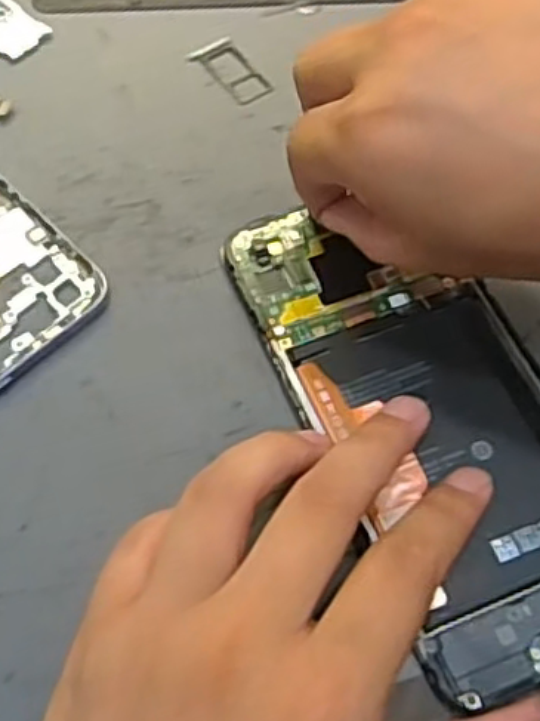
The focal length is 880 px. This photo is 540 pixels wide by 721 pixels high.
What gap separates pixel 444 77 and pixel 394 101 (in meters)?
0.012

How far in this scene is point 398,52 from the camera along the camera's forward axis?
211 millimetres

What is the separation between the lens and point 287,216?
29.5 cm

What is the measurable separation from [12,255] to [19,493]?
0.084 meters

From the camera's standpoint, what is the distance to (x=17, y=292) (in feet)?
0.921

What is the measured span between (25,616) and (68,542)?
0.023 meters

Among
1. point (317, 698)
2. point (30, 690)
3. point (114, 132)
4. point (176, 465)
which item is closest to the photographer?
point (317, 698)

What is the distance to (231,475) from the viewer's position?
0.729ft

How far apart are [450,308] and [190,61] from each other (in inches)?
5.60

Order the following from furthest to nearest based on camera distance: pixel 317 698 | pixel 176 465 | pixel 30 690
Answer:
pixel 176 465, pixel 30 690, pixel 317 698

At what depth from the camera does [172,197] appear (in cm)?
30.3

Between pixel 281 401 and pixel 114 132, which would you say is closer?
pixel 281 401

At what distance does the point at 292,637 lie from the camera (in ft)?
0.656

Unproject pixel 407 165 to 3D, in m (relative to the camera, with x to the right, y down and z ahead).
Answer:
(0.032, -0.046, 0.210)

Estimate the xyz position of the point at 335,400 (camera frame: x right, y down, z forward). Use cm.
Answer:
(1.8, 1.2, 26.2)

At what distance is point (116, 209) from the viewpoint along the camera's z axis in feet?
0.982

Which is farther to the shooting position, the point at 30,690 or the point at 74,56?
the point at 74,56

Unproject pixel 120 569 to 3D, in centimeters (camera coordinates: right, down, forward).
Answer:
(-3.8, 5.2, 22.0)

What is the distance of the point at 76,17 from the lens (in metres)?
0.339

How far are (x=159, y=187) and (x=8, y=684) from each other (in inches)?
6.61

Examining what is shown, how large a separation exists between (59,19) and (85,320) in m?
0.138

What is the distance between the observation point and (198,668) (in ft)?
0.650
